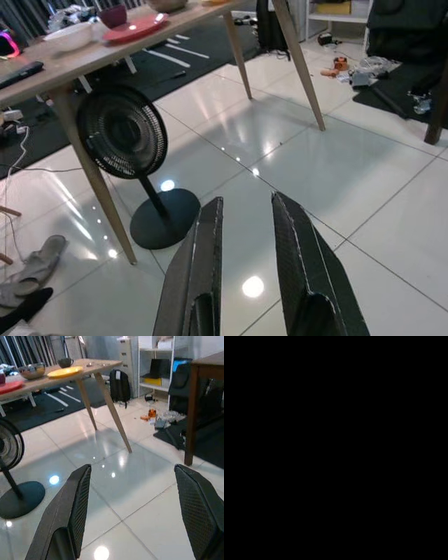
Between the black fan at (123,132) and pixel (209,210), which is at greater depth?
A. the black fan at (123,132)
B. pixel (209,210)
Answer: A.
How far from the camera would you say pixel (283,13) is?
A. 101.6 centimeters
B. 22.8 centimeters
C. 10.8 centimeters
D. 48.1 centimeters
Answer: A.
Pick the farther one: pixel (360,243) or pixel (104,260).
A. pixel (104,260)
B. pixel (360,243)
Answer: A.
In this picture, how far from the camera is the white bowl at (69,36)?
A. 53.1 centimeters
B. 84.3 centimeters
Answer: B.
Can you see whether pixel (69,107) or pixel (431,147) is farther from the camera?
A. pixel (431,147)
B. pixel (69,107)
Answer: A.
